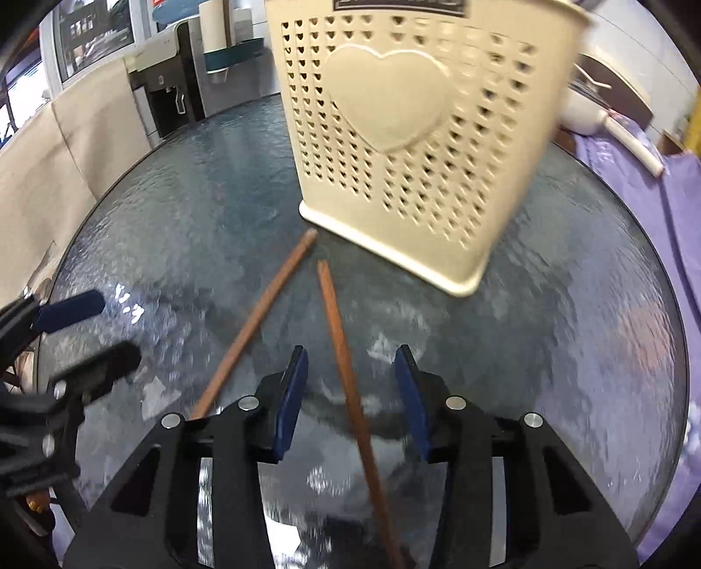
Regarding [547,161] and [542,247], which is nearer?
[542,247]

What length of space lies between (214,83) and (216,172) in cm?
59.1

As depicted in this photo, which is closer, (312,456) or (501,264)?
(312,456)

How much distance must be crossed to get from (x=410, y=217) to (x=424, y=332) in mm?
64

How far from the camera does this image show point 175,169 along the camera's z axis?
0.264 metres

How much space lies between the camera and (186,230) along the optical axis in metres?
0.197

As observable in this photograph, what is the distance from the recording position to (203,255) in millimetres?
180

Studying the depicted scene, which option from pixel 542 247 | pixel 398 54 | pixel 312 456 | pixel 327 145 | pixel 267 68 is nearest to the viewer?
pixel 398 54

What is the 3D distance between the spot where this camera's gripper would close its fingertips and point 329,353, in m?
0.015

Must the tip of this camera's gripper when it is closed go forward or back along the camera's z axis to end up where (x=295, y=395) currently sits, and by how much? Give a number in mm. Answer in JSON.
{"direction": "back", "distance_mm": 38}

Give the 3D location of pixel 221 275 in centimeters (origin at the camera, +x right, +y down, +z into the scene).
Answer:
(-8.7, -0.5, 16.9)

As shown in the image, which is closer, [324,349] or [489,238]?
[489,238]

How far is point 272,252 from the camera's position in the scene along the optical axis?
0.588 feet

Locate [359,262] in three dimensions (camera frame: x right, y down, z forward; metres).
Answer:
(0.006, -0.013, 0.172)

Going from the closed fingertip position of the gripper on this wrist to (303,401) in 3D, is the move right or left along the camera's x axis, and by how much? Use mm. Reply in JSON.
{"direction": "left", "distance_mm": 24}

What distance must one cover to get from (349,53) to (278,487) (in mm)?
197

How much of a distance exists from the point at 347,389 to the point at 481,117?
134 millimetres

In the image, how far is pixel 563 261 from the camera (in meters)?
0.175

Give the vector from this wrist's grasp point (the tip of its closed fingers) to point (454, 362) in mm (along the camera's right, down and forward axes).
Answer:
(55, 7, 4)

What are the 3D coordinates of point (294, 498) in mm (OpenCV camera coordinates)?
(-26, 102, 95)

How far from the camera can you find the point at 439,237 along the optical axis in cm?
13.7

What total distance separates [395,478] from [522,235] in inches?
7.94

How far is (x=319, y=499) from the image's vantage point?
9.5 centimetres

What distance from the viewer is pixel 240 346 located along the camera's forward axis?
136 millimetres

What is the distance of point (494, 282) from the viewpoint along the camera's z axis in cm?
16.3

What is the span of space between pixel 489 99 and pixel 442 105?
1.9cm

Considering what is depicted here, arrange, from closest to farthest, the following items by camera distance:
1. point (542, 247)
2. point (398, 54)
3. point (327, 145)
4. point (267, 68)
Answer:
point (398, 54) < point (327, 145) < point (542, 247) < point (267, 68)
